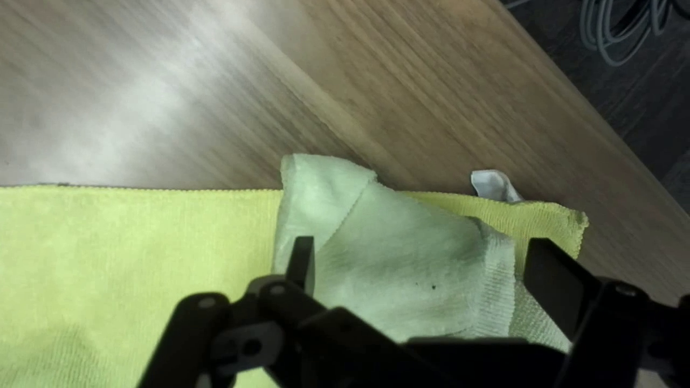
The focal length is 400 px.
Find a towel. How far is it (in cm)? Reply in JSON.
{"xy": [399, 264], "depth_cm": 17.4}
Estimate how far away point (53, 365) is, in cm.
18.5
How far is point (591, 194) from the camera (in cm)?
24.3
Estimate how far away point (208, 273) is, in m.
0.203
